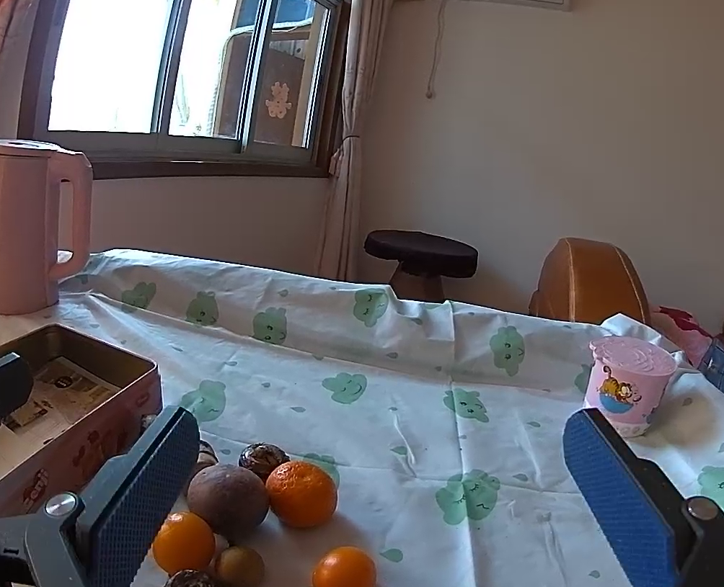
What's the z-distance of the purple fruit seen at (x=228, y=500) from the camera? Round it. Say it as you would aloud.
twenty-two centimetres
What distance is the cloud-print tablecloth seen at (x=447, y=364) from the camera at? Round it. Say it as you would aloud.
forty-nine centimetres
What is the depth value of the stool seen at (x=422, y=256)? Round it. Say it as you would aloud.
two hundred twelve centimetres
Of the two, the spot at pixel (x=197, y=137) and the pink cup seen at (x=627, y=385), which is closest to the camera?
the pink cup seen at (x=627, y=385)
Report the depth value at the spot at pixel (x=636, y=222). Round it. Say it as you would aloud.
two hundred twelve centimetres
Report the depth value at the spot at pixel (x=708, y=63). Round it. Say it as you would aloud.
one hundred sixty-nine centimetres
Depth to the spot at pixel (x=214, y=59), please. Round it. Say it as you would aloud.
one hundred sixty-three centimetres
Depth estimate for the spot at pixel (x=190, y=153), please. Round it. Say it as you would aloud.
one hundred sixty-two centimetres
